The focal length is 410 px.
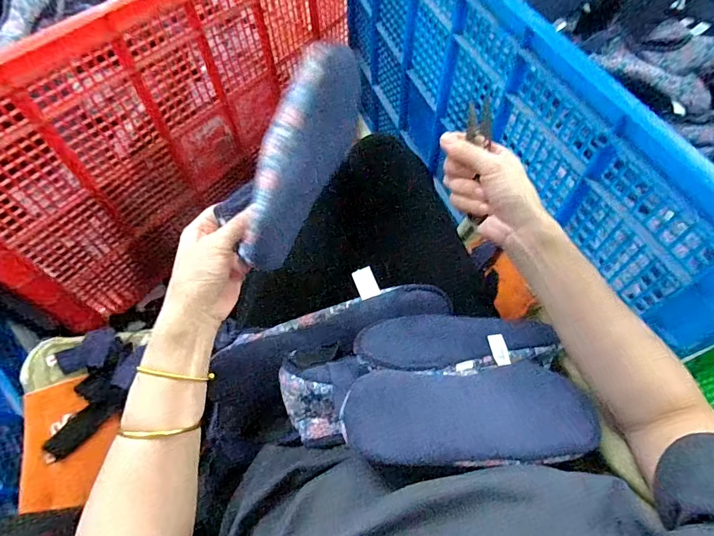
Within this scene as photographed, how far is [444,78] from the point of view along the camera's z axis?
2.218ft

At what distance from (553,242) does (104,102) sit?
2.383 ft

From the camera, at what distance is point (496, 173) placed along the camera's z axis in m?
0.36

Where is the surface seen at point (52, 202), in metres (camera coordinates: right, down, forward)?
(-0.493, -0.107, 0.726)

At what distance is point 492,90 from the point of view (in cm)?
57.6

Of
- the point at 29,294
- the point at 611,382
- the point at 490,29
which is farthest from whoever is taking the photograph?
the point at 29,294

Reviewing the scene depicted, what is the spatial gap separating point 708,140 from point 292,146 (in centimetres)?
84.4

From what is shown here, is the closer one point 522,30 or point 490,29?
point 522,30

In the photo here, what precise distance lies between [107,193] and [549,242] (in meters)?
0.77

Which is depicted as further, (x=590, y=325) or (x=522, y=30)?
(x=522, y=30)

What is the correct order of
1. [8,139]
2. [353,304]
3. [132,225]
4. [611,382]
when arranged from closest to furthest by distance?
[611,382], [353,304], [8,139], [132,225]

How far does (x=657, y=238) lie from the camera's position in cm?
39.6

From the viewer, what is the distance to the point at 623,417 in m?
0.35

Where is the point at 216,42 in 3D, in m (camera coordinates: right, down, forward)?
(-0.263, -0.430, 0.817)

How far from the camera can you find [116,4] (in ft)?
2.14

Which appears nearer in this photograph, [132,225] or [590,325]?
[590,325]

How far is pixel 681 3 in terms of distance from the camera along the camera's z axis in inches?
34.73

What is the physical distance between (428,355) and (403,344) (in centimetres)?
2.5

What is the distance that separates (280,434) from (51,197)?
58.8 cm

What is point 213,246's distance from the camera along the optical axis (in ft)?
1.19

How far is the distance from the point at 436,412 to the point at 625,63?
2.523 feet

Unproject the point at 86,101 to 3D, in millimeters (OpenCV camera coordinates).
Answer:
(-419, -261, 689)

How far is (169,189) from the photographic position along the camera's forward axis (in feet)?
2.96
